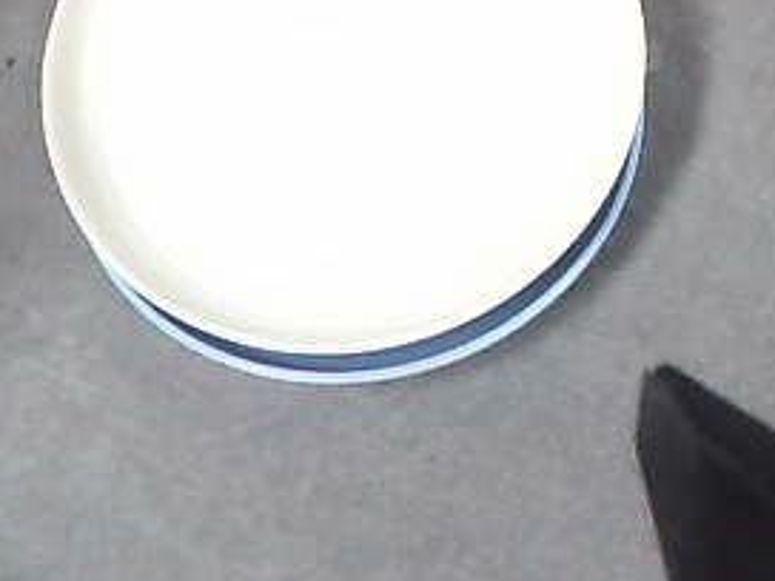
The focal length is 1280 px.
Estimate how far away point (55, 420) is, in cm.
43.4
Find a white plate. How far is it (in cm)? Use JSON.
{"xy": [346, 106], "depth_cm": 44.4}
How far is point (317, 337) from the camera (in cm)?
40.1
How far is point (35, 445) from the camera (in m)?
0.431
